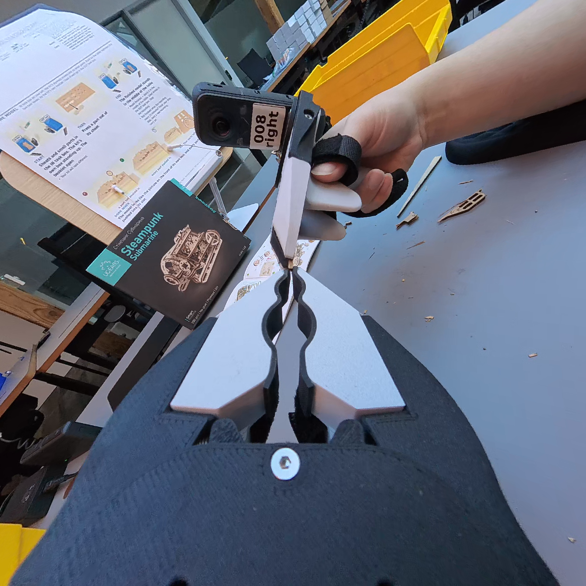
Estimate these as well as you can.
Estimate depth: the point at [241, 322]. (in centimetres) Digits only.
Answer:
9.4
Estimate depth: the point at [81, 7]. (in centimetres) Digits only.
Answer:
304.2
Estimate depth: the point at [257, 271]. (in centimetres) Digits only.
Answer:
41.2
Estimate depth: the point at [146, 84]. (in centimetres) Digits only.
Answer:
46.1
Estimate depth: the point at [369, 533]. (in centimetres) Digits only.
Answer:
4.1
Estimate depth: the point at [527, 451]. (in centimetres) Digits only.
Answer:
13.5
